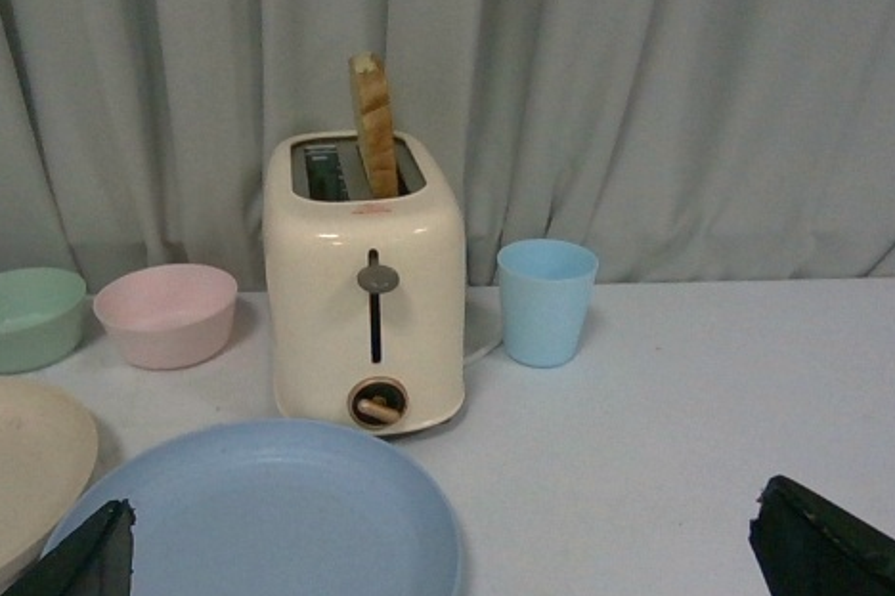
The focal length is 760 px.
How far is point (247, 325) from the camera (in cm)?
66.5
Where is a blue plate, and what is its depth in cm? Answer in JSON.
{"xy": [297, 549], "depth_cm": 43.4}
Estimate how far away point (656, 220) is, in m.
0.668
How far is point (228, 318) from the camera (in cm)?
62.0
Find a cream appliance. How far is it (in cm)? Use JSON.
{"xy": [364, 268], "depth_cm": 44.2}
